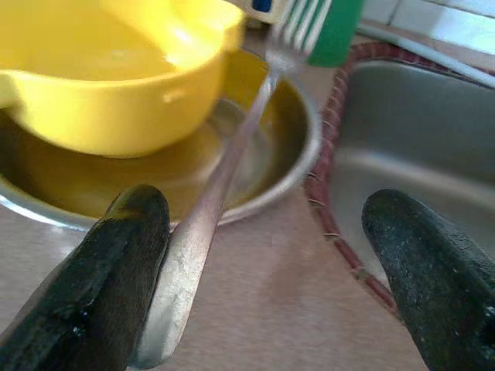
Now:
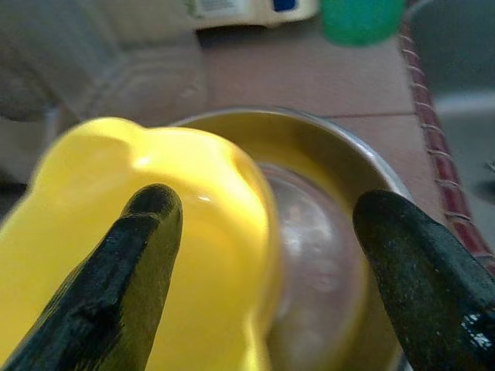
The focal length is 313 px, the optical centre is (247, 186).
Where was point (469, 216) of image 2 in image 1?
[329, 188]
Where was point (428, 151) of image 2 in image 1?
[320, 140]
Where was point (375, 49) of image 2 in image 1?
[317, 69]
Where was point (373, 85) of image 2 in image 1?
[303, 89]
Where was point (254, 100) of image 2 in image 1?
hidden
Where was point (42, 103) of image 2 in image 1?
out of view
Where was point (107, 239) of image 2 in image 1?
on the gripper
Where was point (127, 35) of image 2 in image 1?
out of view
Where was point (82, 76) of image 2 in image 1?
out of view
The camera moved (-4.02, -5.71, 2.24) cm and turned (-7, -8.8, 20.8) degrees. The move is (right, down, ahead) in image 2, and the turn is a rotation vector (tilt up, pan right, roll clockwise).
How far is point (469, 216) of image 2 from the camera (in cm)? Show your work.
Match in image 1: (329, 188)
Lens distortion: small
Corrected for the turn = (329, 188) rotated by (7, 8.8, -20.8) degrees = (371, 109)
Parallax in y = 109 - 216 = -107 px
Pixels from centre = 109 - 186 = -77 px
Depth = (focal length · move down - pixels from centre · move ahead) / parallax = (313 · (-5.71) - (-77) · 2.24) / (-107) = (-1787.23 - (-172.48)) / (-107) = -1614.75 / (-107) = 15.1 cm
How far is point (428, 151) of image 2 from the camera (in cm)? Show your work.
Match in image 1: (320, 140)
Lens distortion: small
Corrected for the turn = (320, 140) rotated by (7, 8.8, -20.8) degrees = (345, 64)
Parallax in y = 64 - 151 = -87 px
Pixels from centre = 64 - 186 = -122 px
Depth = (focal length · move down - pixels from centre · move ahead) / parallax = (313 · (-5.71) - (-122) · 2.24) / (-87) = (-1787.23 - (-273.28)) / (-87) = -1513.95 / (-87) = 17.4 cm
